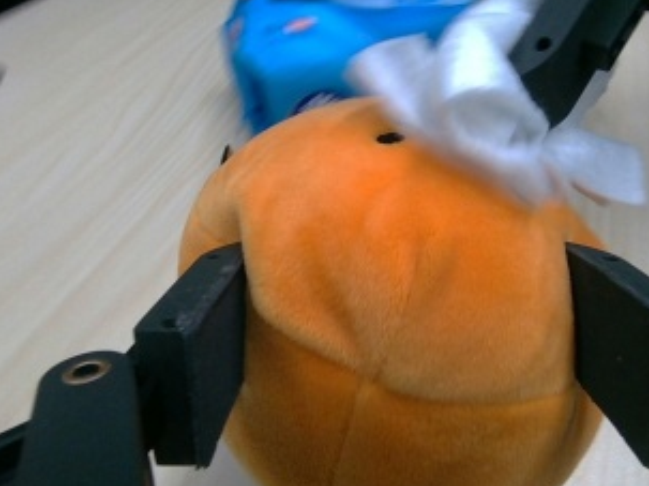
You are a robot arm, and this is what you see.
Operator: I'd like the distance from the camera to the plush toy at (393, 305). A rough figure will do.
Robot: roughly 7 cm
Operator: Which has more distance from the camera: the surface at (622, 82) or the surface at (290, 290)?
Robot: the surface at (622, 82)
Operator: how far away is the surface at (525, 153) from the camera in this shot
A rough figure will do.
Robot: roughly 8 cm
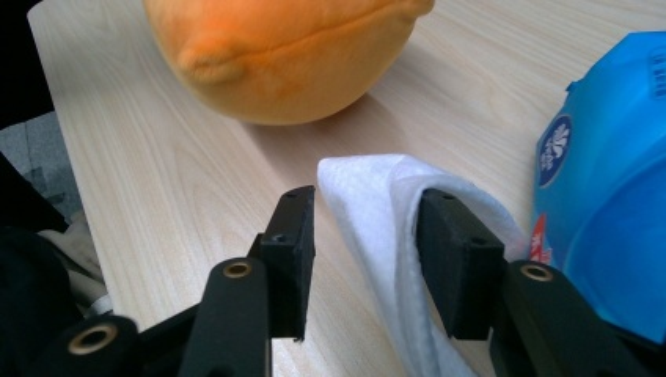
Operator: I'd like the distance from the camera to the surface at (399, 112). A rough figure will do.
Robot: roughly 22 cm
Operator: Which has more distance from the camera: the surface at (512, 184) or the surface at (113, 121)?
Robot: the surface at (113, 121)
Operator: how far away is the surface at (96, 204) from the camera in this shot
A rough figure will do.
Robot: roughly 22 cm
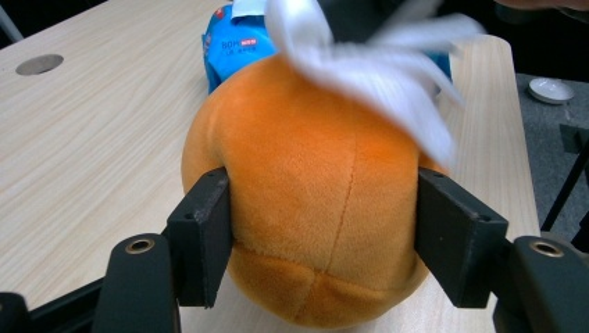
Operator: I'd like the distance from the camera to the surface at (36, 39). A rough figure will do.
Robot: roughly 40 cm
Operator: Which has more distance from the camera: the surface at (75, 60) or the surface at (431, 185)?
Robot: the surface at (75, 60)
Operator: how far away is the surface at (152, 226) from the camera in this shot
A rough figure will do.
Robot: roughly 20 cm
